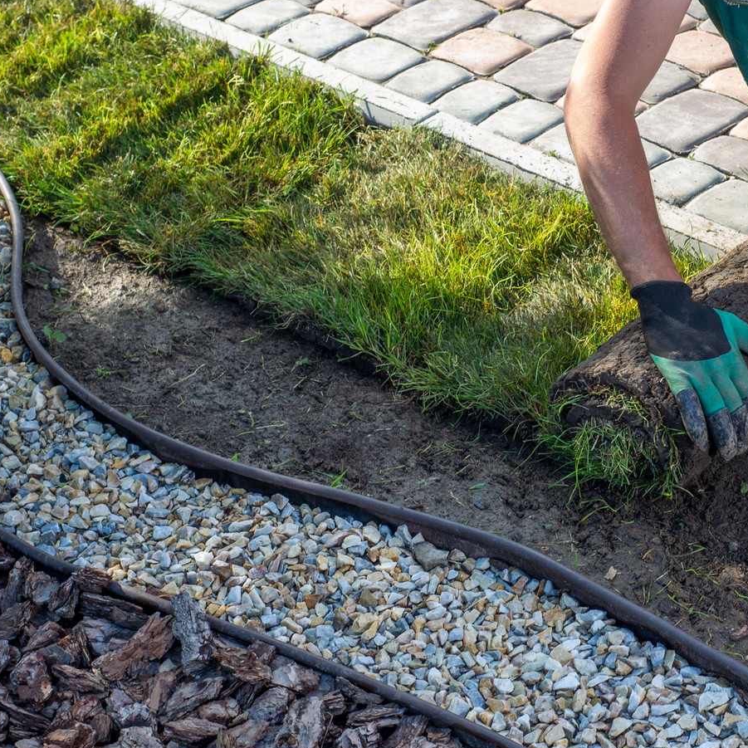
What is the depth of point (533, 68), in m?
4.883
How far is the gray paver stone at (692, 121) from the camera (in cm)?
462.1
